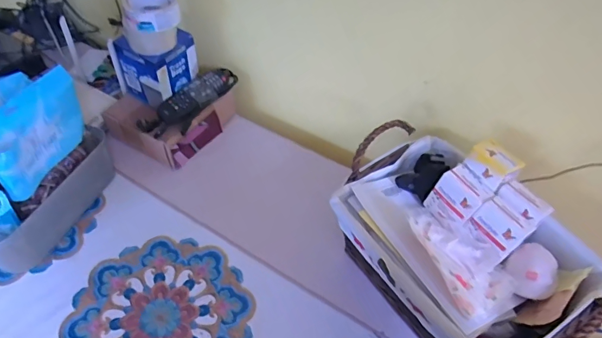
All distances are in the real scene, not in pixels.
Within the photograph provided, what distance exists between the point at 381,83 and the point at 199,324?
1.872 ft

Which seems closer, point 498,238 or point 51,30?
point 498,238

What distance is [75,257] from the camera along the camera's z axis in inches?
28.17

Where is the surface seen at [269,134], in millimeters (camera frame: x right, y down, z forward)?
(-67, -72, 893)

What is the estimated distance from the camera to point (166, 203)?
0.80 meters

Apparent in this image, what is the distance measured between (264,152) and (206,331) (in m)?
0.35

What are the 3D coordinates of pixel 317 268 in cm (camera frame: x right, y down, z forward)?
(2.7, 16.3, 69.7)

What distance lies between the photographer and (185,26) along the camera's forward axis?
3.062ft

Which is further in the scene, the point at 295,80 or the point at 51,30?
the point at 51,30

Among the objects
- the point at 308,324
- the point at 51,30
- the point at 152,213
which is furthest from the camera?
the point at 51,30

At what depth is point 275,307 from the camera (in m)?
0.67

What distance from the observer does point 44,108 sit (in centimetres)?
63.2

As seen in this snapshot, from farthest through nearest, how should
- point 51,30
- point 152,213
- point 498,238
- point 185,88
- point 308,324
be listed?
point 51,30 > point 185,88 > point 152,213 > point 308,324 > point 498,238

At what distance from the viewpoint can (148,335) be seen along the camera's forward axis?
2.087 feet

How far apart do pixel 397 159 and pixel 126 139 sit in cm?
53.5

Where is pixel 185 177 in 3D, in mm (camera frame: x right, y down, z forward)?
(-227, 17, 831)

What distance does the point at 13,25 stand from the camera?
3.646 ft

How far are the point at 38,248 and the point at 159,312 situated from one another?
24.2 cm

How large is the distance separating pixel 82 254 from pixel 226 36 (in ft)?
1.74

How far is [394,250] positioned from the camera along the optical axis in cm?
59.1

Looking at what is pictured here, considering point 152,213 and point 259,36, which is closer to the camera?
point 152,213

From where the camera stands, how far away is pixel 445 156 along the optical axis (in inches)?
27.73

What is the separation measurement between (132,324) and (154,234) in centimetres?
16.3
